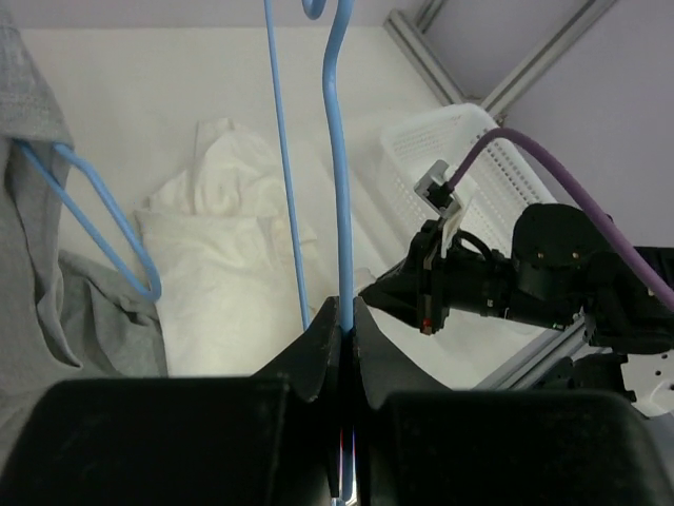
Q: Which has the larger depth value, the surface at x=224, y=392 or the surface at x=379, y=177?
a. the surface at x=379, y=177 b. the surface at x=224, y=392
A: a
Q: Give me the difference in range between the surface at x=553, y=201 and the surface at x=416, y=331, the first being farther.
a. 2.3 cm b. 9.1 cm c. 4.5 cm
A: b
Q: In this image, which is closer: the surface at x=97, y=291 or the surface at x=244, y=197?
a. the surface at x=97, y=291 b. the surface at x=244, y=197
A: a
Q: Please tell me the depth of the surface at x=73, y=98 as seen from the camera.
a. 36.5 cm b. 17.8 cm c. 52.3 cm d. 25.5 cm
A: c
